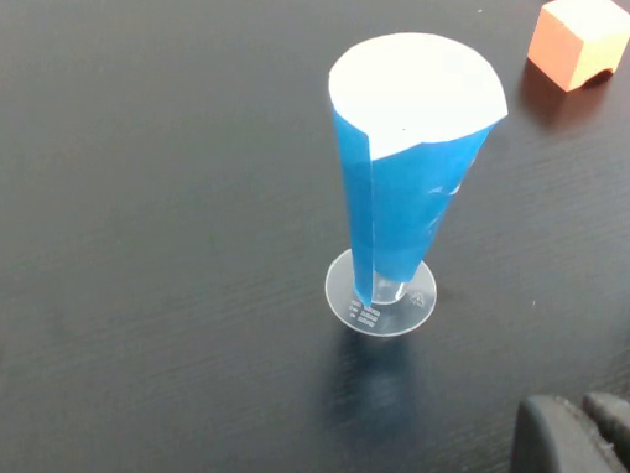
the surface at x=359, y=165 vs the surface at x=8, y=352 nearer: surface at x=359, y=165
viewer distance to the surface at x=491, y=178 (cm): 41
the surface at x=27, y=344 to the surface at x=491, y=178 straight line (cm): 25
